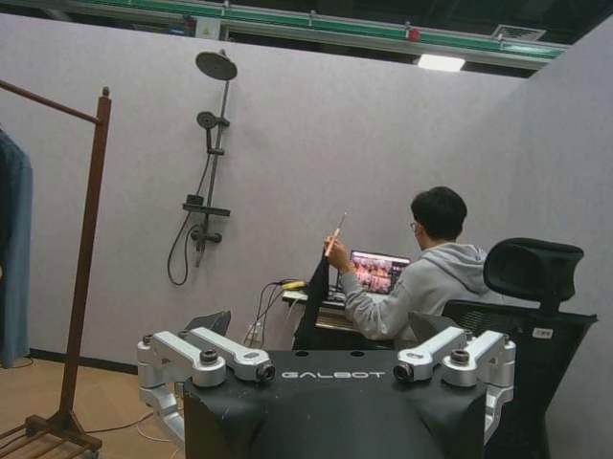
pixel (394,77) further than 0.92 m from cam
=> Yes.
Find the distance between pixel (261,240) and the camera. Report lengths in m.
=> 2.31 m.
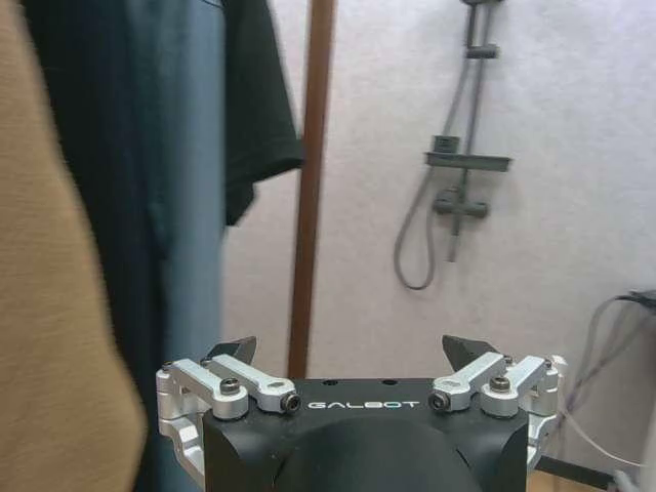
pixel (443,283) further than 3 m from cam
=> No.
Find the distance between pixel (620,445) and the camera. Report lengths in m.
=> 1.39 m.
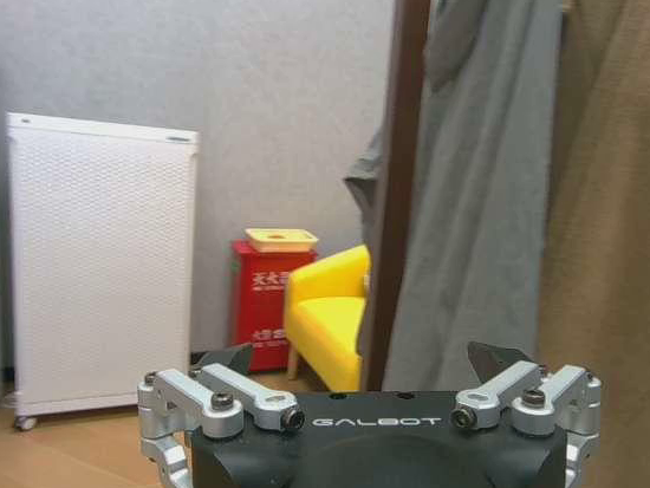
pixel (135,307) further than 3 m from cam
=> No.
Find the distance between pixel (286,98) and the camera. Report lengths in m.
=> 2.08 m.
